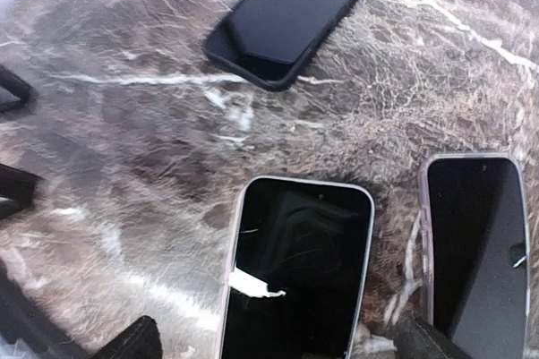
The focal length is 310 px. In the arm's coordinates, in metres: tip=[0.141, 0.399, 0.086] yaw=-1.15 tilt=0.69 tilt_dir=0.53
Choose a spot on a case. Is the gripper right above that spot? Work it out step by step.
Case: at (216, 40)
Going straight down, the gripper lands at: (290, 307)
Gap right in the image: about -0.051 m
Gap up in the image: about 0.175 m
Image right, in the arm's axes = (cos(yaw), sin(yaw)) = (cos(-1.15), sin(-1.15)) = (0.408, -0.913)
Image up, in the arm's axes = (-sin(yaw), cos(yaw)) = (0.913, 0.408)
Move = gap right * image right + gap up * image up = -0.051 * (0.408, -0.913) + 0.175 * (0.913, 0.408) = (0.139, 0.118) m
Goal = tip + move = (0.141, 0.399) + (0.139, 0.118) = (0.280, 0.517) m
Distance to move = sqrt(0.139^2 + 0.118^2) = 0.182 m
Lined up (within 0.02 m)? 0.182 >= 0.02, so no
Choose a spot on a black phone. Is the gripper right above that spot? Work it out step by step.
Black phone: at (474, 219)
Going straight down, the gripper lands at: (290, 307)
Gap right in the image: about 0.111 m
Gap up in the image: about 0.042 m
Image right, in the arm's axes = (cos(yaw), sin(yaw)) = (cos(-1.15), sin(-1.15)) = (0.408, -0.913)
Image up, in the arm's axes = (-sin(yaw), cos(yaw)) = (0.913, 0.408)
Move = gap right * image right + gap up * image up = 0.111 * (0.408, -0.913) + 0.042 * (0.913, 0.408) = (0.084, -0.084) m
Goal = tip + move = (0.141, 0.399) + (0.084, -0.084) = (0.225, 0.315) m
Distance to move = sqrt(0.084^2 + (-0.084)^2) = 0.119 m
Lined up (within 0.02 m)? 0.119 >= 0.02, so no
